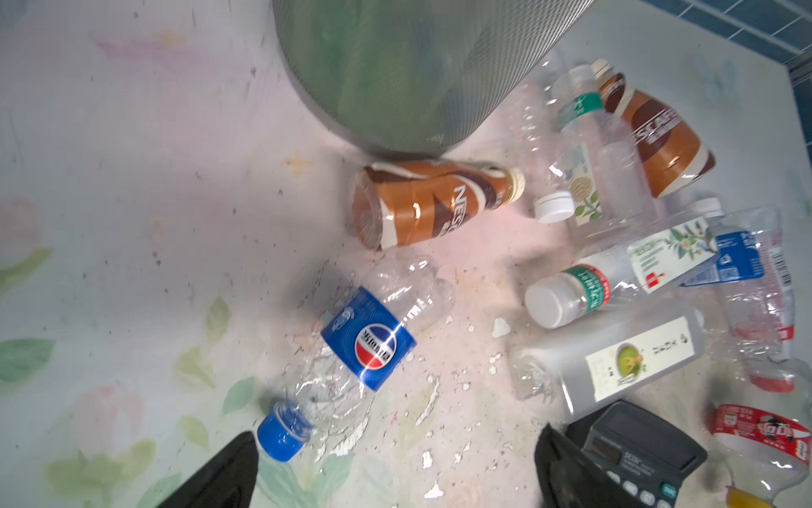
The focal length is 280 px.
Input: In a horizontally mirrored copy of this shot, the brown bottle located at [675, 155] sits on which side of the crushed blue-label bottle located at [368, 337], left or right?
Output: left
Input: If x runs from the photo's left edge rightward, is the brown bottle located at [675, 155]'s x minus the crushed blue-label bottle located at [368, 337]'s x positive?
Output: yes
